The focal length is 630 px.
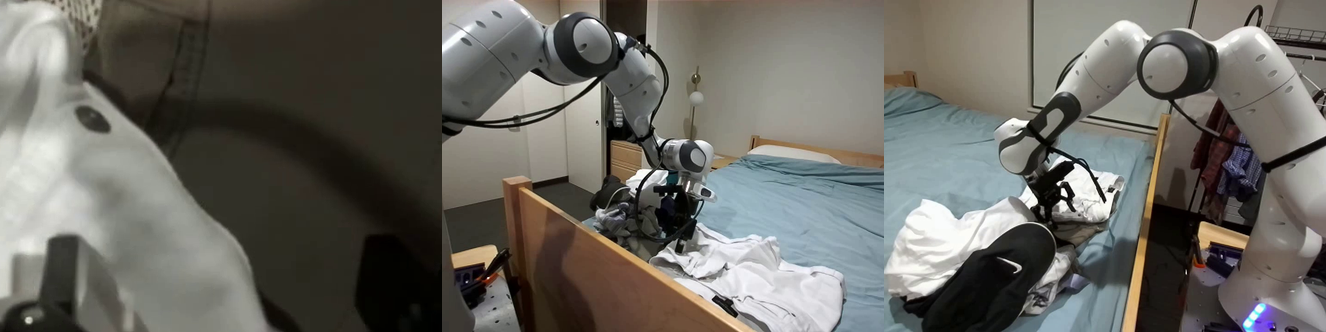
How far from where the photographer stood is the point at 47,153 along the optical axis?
0.149 meters

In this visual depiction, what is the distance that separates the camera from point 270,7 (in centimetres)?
17.6

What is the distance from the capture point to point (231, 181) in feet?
0.605

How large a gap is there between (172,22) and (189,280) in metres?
0.074

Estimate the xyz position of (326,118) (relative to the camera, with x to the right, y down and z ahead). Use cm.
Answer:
(2.7, -1.2, 17.7)

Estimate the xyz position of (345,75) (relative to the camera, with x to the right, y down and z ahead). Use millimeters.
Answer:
(31, -23, 174)

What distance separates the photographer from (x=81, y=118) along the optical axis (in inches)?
6.03

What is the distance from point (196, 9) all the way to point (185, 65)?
0.051ft

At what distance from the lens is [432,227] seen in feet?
0.572

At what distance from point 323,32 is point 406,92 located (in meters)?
0.026

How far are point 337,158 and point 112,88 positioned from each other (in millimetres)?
68

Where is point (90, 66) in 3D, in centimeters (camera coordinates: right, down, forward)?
(-4.0, -3.0, 19.1)

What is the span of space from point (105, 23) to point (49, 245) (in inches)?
2.95

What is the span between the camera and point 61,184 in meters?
0.147

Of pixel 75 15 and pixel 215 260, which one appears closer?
pixel 215 260

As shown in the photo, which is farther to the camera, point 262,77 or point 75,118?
point 262,77

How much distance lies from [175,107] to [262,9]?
0.035 metres

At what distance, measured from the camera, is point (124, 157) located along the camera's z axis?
0.153m

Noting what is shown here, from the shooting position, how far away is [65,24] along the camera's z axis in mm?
161

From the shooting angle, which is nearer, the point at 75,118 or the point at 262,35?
the point at 75,118

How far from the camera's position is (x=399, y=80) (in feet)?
0.562
